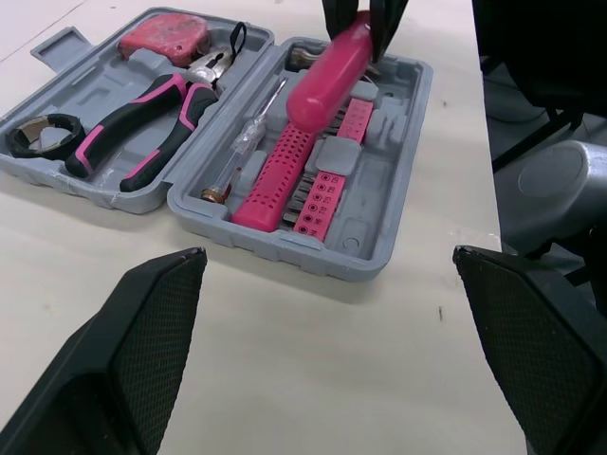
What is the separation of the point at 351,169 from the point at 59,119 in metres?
0.19

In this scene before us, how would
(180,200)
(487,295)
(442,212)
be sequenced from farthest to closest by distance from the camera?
(442,212)
(180,200)
(487,295)

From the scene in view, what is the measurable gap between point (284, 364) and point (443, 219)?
0.409 ft

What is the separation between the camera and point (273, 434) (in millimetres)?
146

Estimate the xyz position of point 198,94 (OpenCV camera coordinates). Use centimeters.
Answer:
(-7.0, -9.0, 24.7)

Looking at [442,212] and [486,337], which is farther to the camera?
[442,212]

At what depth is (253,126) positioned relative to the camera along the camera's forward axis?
0.765ft

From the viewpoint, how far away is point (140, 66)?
27.2 cm

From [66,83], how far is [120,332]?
264 millimetres

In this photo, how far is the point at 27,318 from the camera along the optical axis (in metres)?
0.17

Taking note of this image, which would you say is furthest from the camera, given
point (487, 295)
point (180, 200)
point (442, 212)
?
point (442, 212)

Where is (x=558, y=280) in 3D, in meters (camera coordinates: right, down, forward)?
(0.048, 0.010, 0.069)

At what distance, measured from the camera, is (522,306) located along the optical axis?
72 mm

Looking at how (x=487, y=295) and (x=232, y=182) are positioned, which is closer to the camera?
(x=487, y=295)

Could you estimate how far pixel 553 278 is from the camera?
0.228 ft

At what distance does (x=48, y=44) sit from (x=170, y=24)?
9.1cm

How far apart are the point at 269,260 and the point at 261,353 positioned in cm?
4.8

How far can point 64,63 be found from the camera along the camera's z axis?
260 mm

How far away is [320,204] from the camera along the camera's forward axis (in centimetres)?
19.7

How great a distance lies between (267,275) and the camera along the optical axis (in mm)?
189

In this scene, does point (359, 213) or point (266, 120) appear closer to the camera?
point (359, 213)

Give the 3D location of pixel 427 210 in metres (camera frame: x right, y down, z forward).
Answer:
(0.074, -0.010, 0.222)

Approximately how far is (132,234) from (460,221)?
18.6 cm
